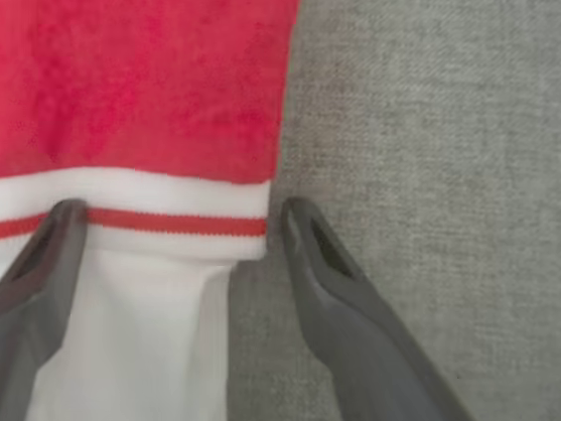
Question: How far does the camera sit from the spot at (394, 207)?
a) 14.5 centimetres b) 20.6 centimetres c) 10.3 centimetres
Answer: c) 10.3 centimetres

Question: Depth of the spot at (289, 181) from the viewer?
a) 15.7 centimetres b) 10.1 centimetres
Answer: b) 10.1 centimetres

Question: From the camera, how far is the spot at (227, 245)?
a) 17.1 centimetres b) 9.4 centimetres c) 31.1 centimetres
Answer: b) 9.4 centimetres

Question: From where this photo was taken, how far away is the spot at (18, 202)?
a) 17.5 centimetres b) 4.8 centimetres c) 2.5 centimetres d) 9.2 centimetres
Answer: d) 9.2 centimetres

